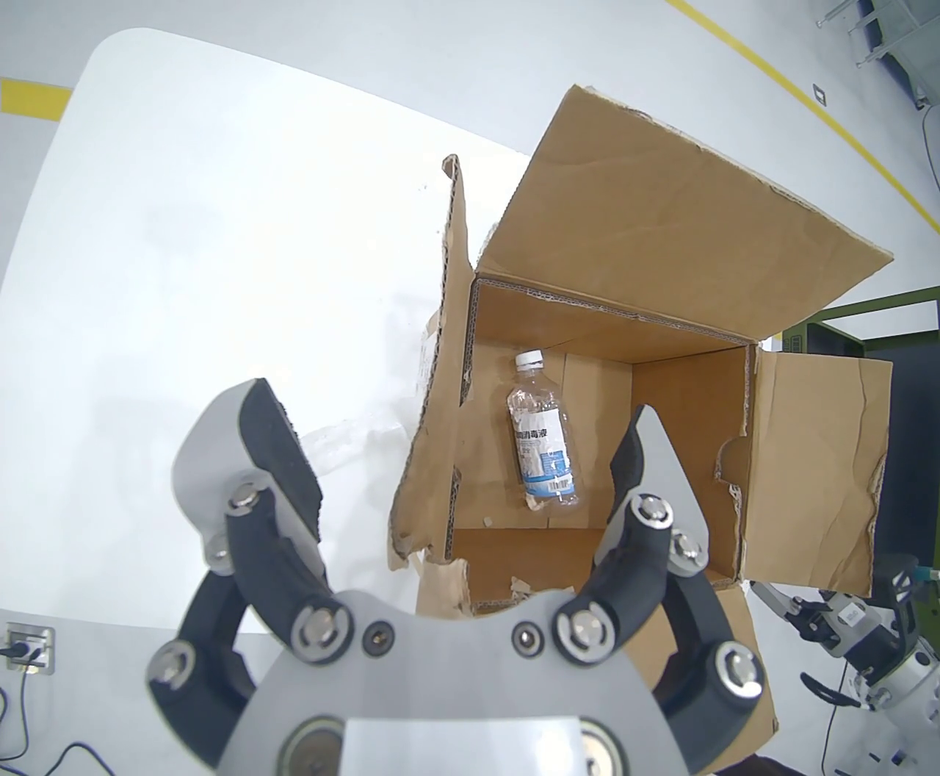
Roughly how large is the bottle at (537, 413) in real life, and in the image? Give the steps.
Real size ≈ 17.5 cm
Opposite edges: (525, 352), (555, 503)
Size in pixels = √((555 − 525)² + (503 − 352)²) = 154 px
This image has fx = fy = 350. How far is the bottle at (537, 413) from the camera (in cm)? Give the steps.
Distance = focal length × real size / size in pixels = 350 × 17.5 / 154 = 39.8 cm
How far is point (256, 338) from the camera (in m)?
0.348
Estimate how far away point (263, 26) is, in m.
0.912
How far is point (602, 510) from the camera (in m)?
0.457
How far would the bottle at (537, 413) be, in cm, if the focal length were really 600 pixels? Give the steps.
Distance = focal length × real size / size in pixels = 600 × 17.5 / 154 = 68.2 cm
